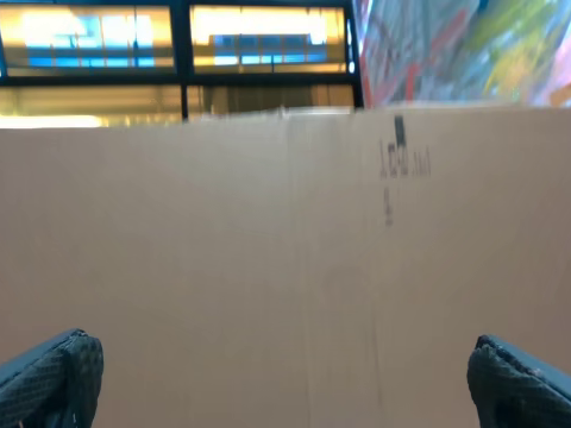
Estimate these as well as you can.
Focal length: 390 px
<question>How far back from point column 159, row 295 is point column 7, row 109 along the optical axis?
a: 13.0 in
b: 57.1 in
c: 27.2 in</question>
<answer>b</answer>
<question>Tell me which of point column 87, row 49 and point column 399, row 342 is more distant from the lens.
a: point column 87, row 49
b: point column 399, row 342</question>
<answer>a</answer>
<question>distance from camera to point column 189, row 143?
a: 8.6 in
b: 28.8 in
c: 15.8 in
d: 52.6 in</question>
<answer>b</answer>
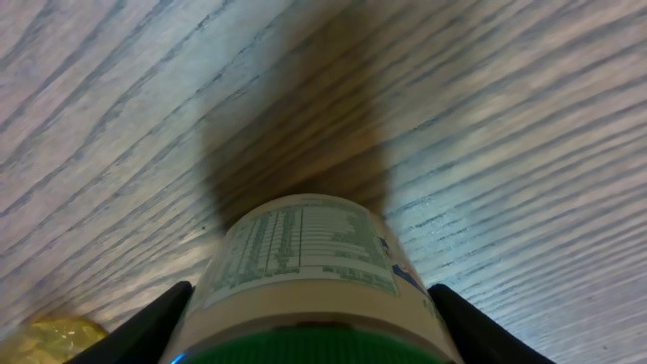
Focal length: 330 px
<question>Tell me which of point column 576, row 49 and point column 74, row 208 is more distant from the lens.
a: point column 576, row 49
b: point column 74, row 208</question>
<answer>b</answer>
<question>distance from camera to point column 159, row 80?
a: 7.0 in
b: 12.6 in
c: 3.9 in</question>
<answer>c</answer>
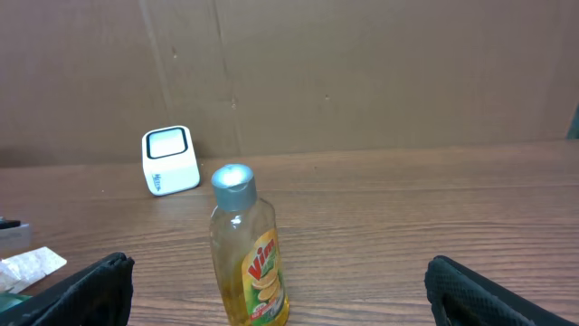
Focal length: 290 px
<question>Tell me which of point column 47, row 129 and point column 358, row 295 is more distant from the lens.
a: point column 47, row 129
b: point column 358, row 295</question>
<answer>a</answer>
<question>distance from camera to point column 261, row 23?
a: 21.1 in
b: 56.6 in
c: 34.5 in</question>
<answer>a</answer>
